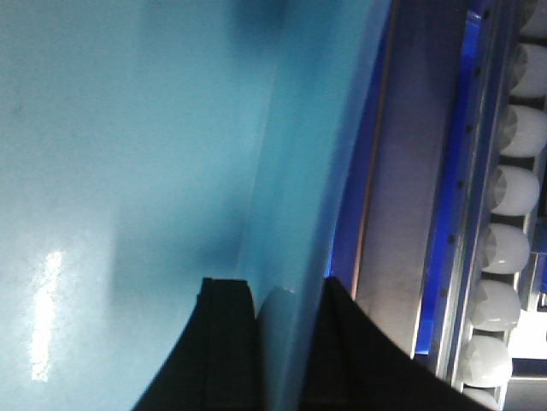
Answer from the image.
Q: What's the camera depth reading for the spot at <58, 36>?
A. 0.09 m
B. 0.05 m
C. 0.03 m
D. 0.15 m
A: D. 0.15 m
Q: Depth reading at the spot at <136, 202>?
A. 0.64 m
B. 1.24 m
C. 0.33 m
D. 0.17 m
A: D. 0.17 m
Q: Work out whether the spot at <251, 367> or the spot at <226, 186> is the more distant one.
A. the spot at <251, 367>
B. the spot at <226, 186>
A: B. the spot at <226, 186>
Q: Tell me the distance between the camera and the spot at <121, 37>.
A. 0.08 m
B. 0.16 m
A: B. 0.16 m
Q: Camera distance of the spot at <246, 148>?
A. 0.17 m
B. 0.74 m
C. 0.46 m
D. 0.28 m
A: A. 0.17 m
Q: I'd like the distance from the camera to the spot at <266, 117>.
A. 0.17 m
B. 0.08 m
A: A. 0.17 m
